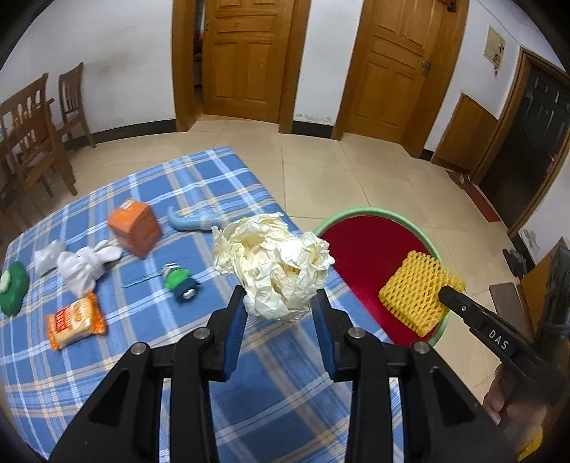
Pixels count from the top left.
Which is the closer of the two, the paper wad at column 273, row 269 or the desk at column 249, row 388? Reply in plain English. That's the paper wad.
camera to pixel column 363, row 118 distance pls
Reply in plain English. Its depth is about 1.79 m.
Which object lies further away from the lens, pixel column 358, row 119 or pixel column 191, row 339? Reply in plain English. I'd go with pixel column 358, row 119.
which of pixel column 217, row 118 and pixel column 182, row 298 does the camera see from farther away
Reply in plain English. Pixel column 217, row 118, by depth.
What is the depth value of pixel column 453, row 211? Reply in plain English. 1.37 m, roughly.
How far from the camera would you say pixel column 238, row 99 is? Reply in plain English. Pixel column 238, row 99 sits about 1.70 m away.
Distance between the paper wad at column 273, row 269 and the desk at column 249, row 388 please
Reply in plain English. They're about 0.13 m apart.
